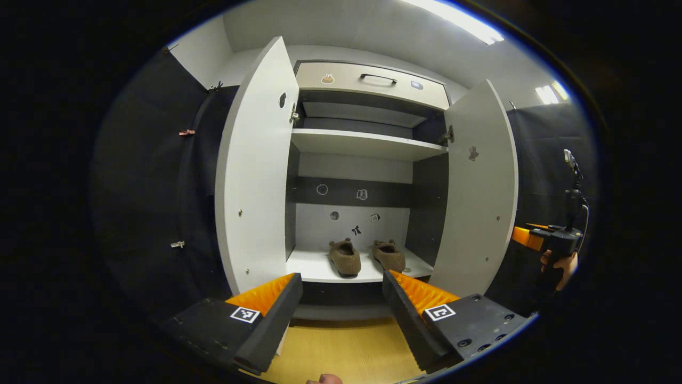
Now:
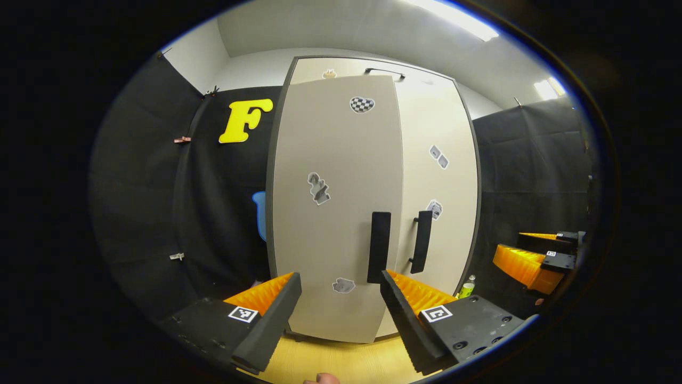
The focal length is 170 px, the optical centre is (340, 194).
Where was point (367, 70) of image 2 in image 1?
[362, 76]
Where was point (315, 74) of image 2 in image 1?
[315, 78]
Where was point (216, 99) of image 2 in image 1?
[220, 94]
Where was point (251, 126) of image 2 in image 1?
hidden
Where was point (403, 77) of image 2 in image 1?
[394, 82]
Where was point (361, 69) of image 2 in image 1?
[357, 75]
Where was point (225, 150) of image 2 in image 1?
hidden
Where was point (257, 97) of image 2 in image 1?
hidden
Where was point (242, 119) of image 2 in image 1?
hidden
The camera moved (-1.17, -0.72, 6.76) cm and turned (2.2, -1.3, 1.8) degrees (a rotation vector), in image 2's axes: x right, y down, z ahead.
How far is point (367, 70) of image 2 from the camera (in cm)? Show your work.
Same point in image 1: (362, 76)
Lens distortion: too large to triangulate
Depth by eye: about 36.0 cm
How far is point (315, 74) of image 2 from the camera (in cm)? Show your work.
Same point in image 1: (315, 78)
Lens distortion: too large to triangulate
Depth by eye: about 35.8 cm
